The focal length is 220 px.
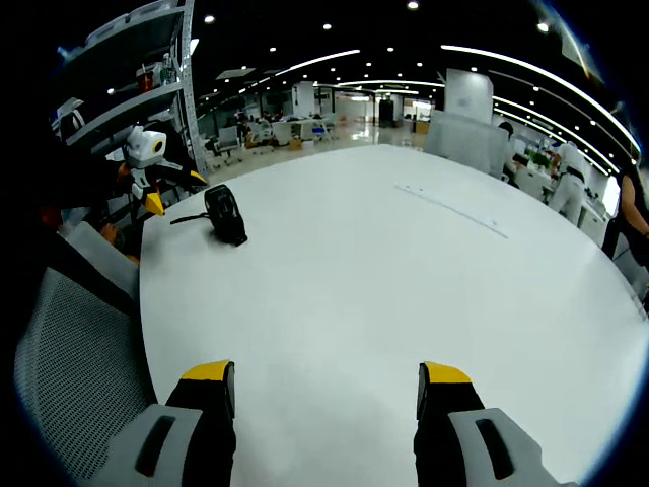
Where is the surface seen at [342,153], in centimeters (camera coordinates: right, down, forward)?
(5.0, -35.7, 67.9)

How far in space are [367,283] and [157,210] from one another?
33.6cm

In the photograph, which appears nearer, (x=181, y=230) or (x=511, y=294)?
(x=511, y=294)

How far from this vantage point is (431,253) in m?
0.282

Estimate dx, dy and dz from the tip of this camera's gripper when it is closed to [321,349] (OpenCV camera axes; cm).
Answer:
(-0.9, 2.3, 6.1)

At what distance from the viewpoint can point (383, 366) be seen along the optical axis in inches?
6.71

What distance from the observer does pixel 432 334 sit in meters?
0.190

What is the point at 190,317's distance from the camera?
21.2 centimetres

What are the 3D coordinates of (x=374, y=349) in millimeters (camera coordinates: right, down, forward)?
(44, 85, 184)

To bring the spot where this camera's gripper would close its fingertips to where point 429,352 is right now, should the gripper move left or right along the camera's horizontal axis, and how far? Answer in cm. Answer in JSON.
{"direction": "right", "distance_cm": 9.4}

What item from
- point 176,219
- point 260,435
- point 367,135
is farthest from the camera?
point 367,135

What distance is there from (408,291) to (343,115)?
243.34 inches

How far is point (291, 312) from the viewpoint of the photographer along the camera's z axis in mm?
219

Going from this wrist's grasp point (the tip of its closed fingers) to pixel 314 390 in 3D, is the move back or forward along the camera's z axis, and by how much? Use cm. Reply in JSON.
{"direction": "forward", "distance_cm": 3.2}

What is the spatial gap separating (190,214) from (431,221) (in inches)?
21.21

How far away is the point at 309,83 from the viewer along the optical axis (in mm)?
4482

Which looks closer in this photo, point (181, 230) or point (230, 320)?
point (230, 320)

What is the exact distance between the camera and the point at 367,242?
0.995 feet

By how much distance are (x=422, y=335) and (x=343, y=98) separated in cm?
645.3

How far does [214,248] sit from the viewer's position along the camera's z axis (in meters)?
0.310

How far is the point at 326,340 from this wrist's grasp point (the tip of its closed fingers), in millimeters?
71

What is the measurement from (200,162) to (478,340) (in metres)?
1.394

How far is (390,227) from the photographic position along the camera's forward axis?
1.082 ft

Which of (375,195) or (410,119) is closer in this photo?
(375,195)

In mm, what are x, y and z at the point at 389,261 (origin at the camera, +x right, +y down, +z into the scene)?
(81, 5, 272)

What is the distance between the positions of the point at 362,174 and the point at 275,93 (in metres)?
6.389

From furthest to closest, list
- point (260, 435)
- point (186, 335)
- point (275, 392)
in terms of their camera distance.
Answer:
point (186, 335), point (275, 392), point (260, 435)
